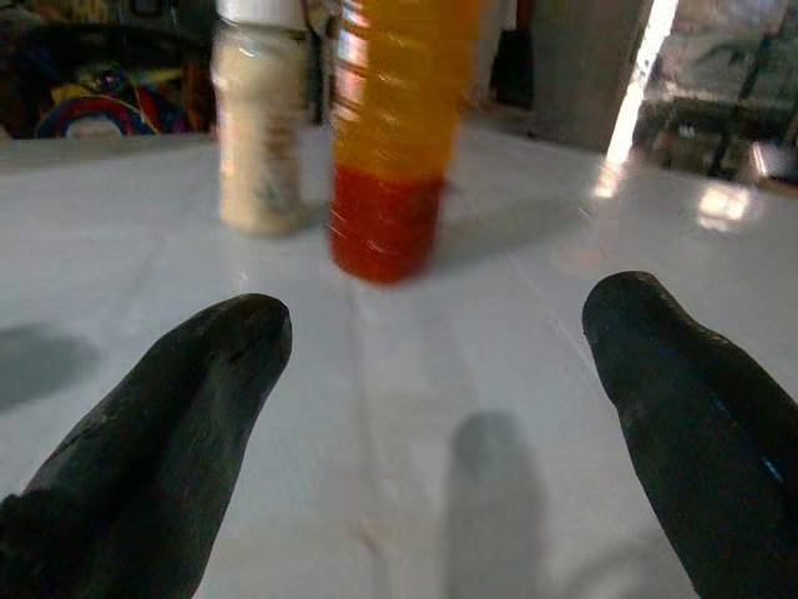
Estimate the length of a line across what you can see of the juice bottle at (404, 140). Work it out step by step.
Real span ≈ 5.6 cm
Opposite edges: (334, 137), (453, 143)
Span in pixels = √((453 − 334)² + (143 − 137)²) = 119 px
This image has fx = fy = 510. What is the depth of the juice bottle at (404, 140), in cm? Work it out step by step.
Depth = focal length × real span ÷ span in pixels = 510 × 5.6 ÷ 119 = 24.0 cm
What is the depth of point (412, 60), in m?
0.209
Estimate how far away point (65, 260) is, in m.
0.298
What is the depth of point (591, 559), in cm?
16.3
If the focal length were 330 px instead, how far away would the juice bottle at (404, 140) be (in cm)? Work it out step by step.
Depth = focal length × real span ÷ span in pixels = 330 × 5.6 ÷ 119 = 15.5 cm
